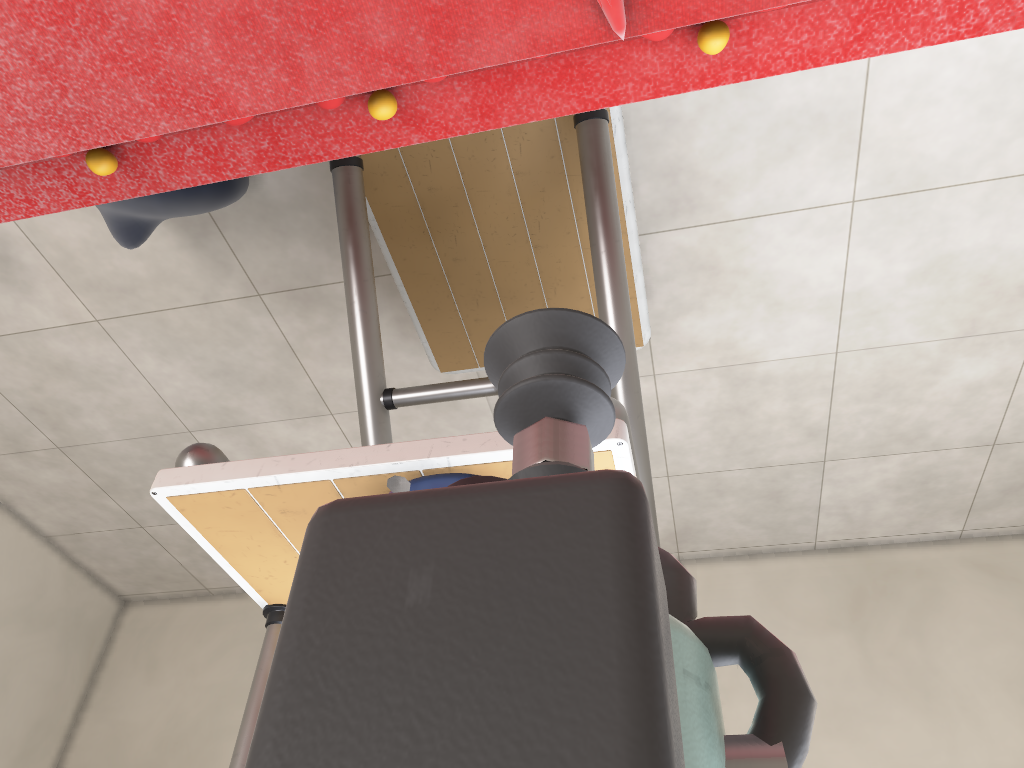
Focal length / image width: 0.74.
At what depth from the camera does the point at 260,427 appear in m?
2.228

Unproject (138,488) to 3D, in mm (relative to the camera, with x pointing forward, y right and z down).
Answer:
(2488, -1210, 339)

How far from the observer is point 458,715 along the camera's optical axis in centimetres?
5.5

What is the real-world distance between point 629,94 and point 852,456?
177.2cm

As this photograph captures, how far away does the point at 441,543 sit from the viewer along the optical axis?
65 millimetres

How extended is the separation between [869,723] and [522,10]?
226.1 centimetres

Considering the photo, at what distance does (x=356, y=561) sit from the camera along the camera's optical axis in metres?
0.066

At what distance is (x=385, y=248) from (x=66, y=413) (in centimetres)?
127.6

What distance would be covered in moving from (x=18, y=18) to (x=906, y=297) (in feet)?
5.716

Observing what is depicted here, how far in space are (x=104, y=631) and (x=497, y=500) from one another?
11.275 feet

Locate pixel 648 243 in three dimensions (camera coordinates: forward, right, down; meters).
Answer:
(1.691, 0.301, -0.310)

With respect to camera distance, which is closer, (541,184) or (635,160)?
(541,184)

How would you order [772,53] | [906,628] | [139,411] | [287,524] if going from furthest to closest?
[906,628], [139,411], [287,524], [772,53]

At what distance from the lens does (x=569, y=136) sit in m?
1.357

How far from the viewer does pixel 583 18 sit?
0.636 metres

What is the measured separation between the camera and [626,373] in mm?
1188

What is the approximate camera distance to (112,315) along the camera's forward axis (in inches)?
75.67

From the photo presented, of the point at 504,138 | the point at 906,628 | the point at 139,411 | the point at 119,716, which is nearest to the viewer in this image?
the point at 504,138

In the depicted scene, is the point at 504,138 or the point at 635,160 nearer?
the point at 504,138

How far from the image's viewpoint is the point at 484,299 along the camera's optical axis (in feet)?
5.395

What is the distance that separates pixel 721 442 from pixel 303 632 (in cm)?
221.9

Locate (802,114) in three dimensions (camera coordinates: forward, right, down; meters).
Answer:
(1.457, 0.551, -0.511)
